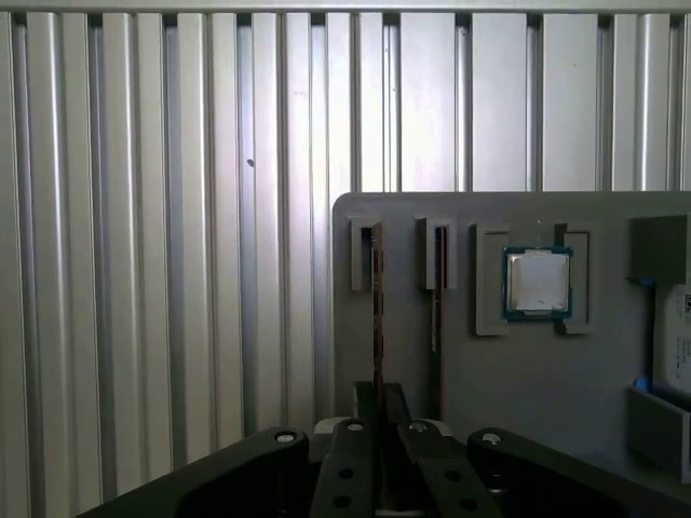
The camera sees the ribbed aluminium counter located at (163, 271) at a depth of 230mm.
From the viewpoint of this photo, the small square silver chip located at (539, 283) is 214mm away.
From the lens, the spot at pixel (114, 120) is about 227mm away.
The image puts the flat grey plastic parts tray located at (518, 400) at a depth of 228mm.
